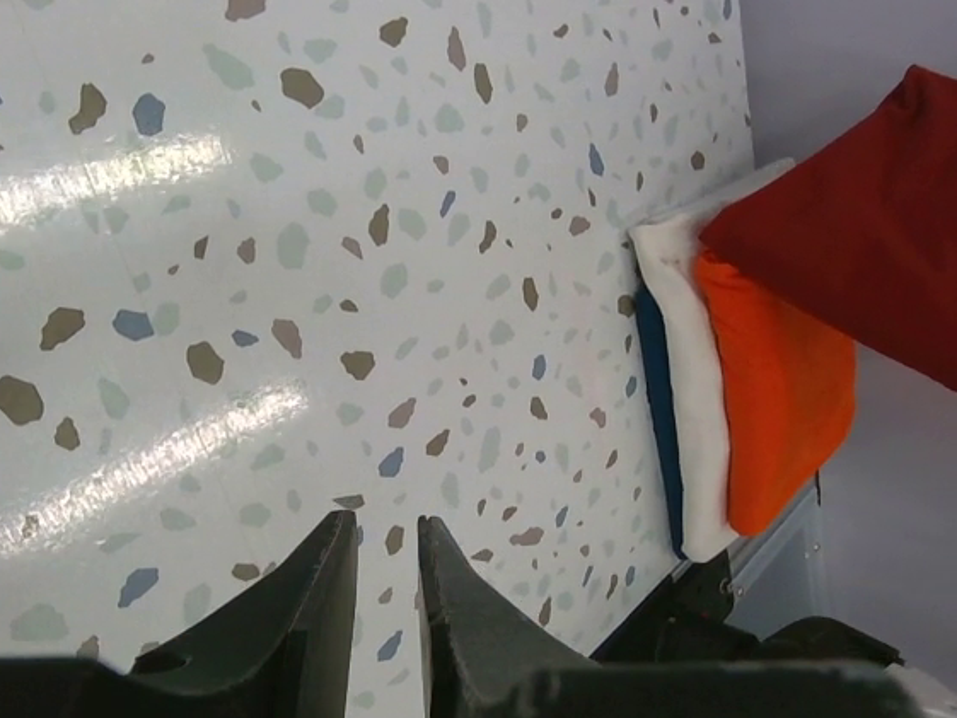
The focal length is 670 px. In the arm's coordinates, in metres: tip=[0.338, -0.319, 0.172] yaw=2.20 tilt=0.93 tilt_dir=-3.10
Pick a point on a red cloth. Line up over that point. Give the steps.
Red cloth: pixel (848, 237)
Spot straight below the gripper: (165, 437)
Offset right in the image: about 0.360 m
Offset up in the image: about 0.103 m
Image right, in the arm's axes = (cos(yaw), sin(yaw)) = (cos(2.20), sin(2.20)) = (-0.589, 0.808)
Image up, in the arm's axes = (-sin(yaw), cos(yaw)) = (-0.808, -0.589)
Move = offset right * image right + offset up * image up = 0.360 * (-0.589, 0.808) + 0.103 * (-0.808, -0.589) = (-0.295, 0.230) m
Target = tip + move = (0.338, -0.319) + (-0.295, 0.230) = (0.043, -0.089) m
Distance to move = sqrt((-0.295)^2 + 0.230^2) = 0.374 m
Lined up before moving (within 0.02 m)? 0.374 >= 0.02, so no
